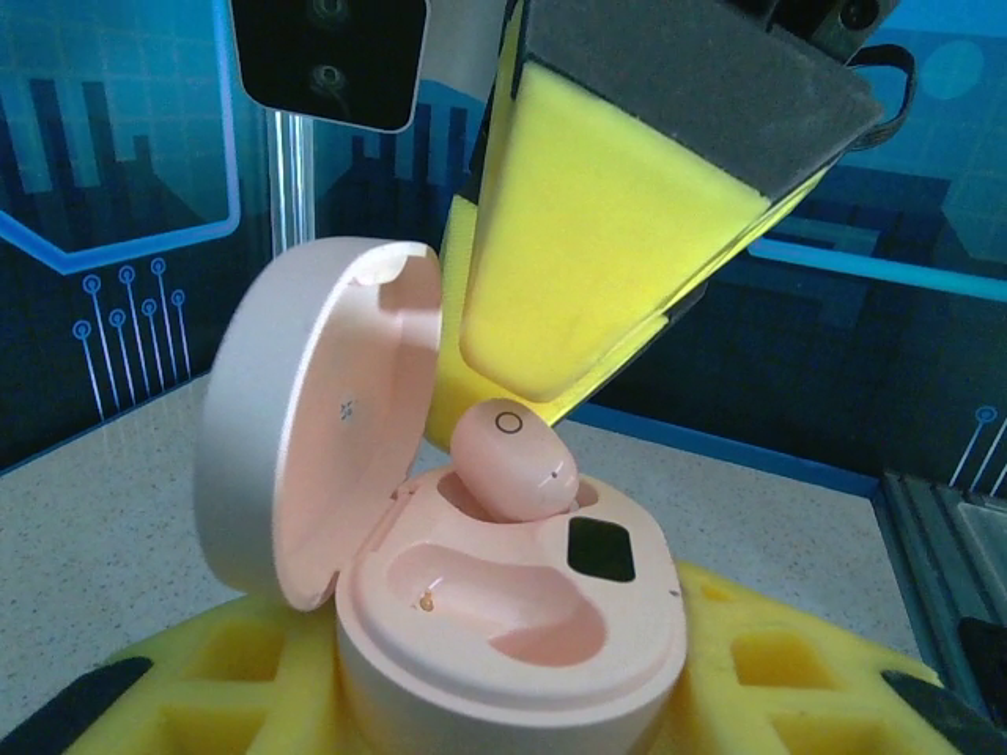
In reality, the pink earbud is 15 mm wide.
Along the camera's viewing axis, the pink earbud is 84 mm out.
